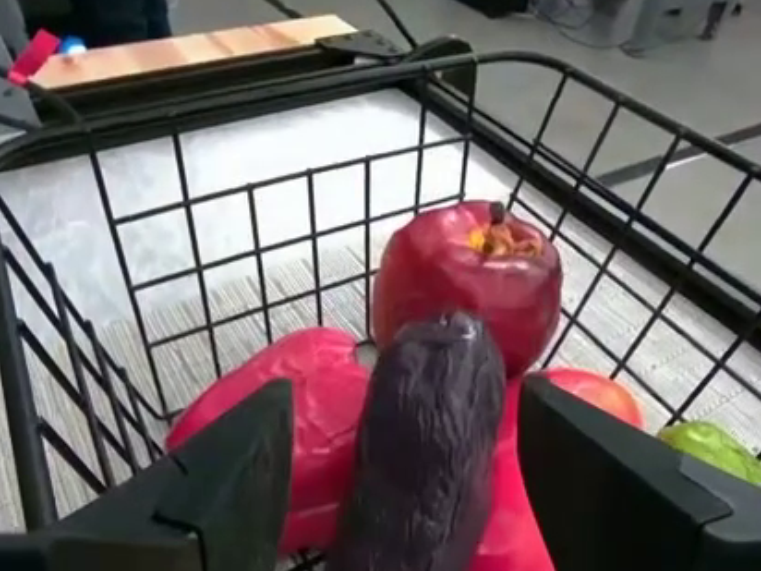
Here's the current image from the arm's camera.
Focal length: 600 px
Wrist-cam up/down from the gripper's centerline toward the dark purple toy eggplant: down
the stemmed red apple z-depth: 8.3 inches
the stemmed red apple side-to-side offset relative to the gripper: right by 1.0 inches
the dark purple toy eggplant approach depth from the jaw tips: 1.3 inches
